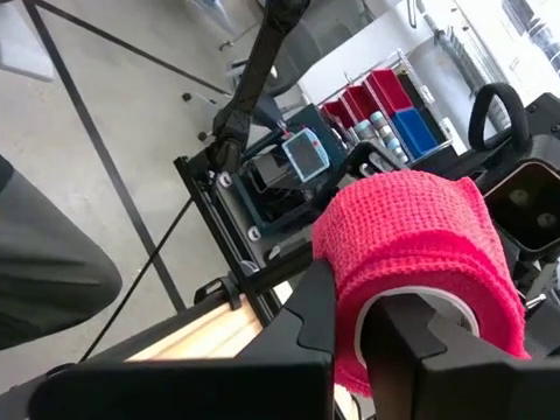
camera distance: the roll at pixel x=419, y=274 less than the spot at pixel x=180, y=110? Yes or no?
yes
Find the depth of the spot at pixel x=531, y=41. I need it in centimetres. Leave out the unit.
352.8
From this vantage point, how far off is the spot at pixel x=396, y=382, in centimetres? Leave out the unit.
6.6
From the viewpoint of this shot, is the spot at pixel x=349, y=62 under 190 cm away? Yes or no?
no
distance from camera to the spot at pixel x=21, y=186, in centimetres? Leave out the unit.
63.9
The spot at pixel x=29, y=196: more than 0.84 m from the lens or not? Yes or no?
no
